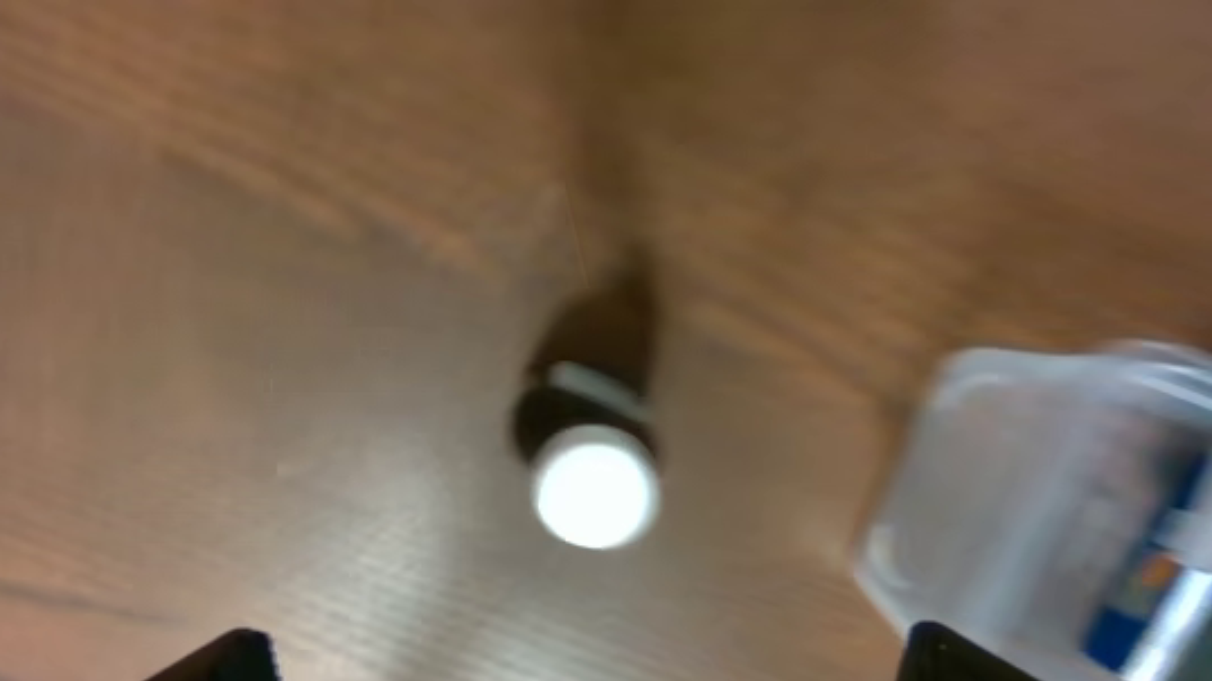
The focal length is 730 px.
Width-wise, the white cap at <593, 488> comes in at 0.033 metres.
Along the camera's viewing axis, the white cap at <593, 488> is 0.193 metres out.
